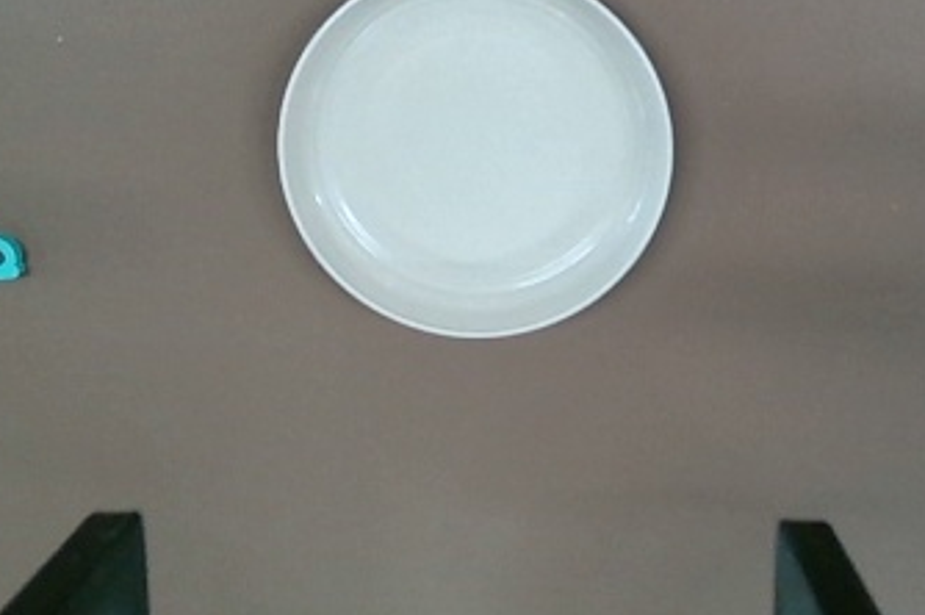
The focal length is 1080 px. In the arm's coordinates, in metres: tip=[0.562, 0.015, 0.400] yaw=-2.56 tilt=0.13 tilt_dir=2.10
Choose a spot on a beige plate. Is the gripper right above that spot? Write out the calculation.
Beige plate: pixel (474, 145)
Where the gripper would land: (517, 81)
Gap right in the image ≈ -0.023 m
Gap up in the image ≈ -0.034 m
Image right, in the arm's axes = (cos(yaw), sin(yaw)) = (cos(-2.56), sin(-2.56)) = (-0.836, -0.549)
Image up, in the arm's axes = (-sin(yaw), cos(yaw)) = (0.549, -0.836)
Move = gap right · image right + gap up · image up = -0.023 · (-0.836, -0.549) + (-0.034) · (0.549, -0.836) = (0.001, 0.041) m
Goal = tip + move = (0.562, 0.015) + (0.001, 0.041) = (0.563, 0.056) m
Length of the move = √(0.001² + 0.041²) = 0.041 m
Lined up (within 0.02 m)? 0.041 ≥ 0.02, so no
